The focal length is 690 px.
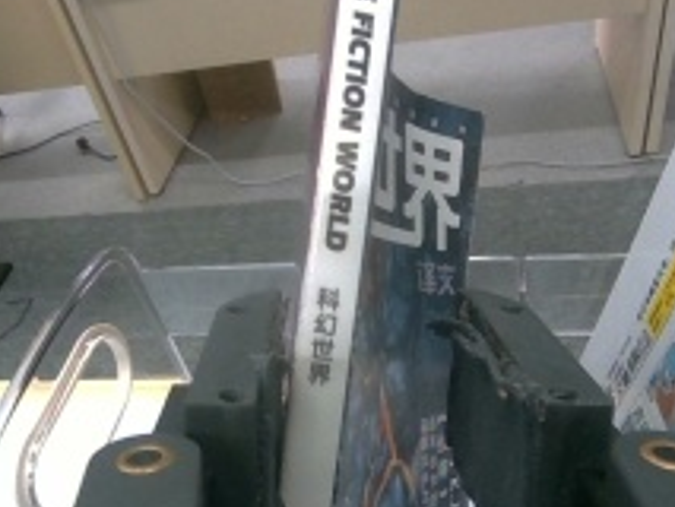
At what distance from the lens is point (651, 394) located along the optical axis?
0.219m

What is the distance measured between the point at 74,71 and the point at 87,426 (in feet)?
4.449

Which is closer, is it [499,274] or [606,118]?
[499,274]

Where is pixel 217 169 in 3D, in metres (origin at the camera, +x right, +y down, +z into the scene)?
(-0.315, -0.216, 1.799)

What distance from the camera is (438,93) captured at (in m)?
1.902

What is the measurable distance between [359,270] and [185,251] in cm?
151.4

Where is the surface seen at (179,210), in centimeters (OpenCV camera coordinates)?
(-39.0, -10.3, 168.6)

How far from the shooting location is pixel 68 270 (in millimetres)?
1578

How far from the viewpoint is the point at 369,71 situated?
0.297 feet

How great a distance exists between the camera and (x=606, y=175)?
1.519 m

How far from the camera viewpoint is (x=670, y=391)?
0.208 meters

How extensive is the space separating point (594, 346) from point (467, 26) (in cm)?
124.7

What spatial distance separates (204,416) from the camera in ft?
0.238

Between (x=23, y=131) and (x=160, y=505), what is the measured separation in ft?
7.820

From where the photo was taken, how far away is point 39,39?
151.7cm

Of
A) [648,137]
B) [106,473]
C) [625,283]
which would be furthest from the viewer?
[648,137]

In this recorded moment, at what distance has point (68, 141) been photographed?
82.06 inches

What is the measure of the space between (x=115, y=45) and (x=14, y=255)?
0.576 meters

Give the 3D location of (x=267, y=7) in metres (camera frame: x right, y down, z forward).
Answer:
(-0.142, -0.491, 1.413)

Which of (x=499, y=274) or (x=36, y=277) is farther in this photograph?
(x=36, y=277)

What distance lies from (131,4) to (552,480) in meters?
1.539

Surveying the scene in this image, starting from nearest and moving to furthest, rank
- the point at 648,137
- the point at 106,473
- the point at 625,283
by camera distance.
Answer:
the point at 106,473
the point at 625,283
the point at 648,137

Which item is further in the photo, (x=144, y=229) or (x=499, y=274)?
(x=144, y=229)
